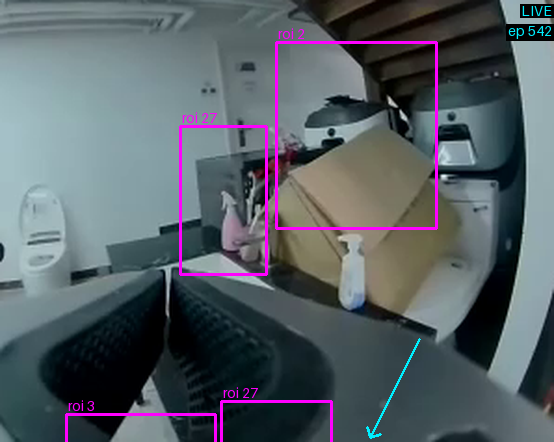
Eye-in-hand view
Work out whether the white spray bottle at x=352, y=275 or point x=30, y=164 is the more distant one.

point x=30, y=164

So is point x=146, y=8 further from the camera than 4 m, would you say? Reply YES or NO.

NO

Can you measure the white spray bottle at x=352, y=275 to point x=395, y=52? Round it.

2.3 m

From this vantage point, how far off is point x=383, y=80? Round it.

2.6 m

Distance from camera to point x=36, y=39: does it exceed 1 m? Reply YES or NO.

YES

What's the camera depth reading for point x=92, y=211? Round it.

2.3 m

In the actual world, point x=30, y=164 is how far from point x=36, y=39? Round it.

1.2 m

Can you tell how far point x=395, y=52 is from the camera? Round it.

2.2 m

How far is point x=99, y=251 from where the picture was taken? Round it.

2.4 m

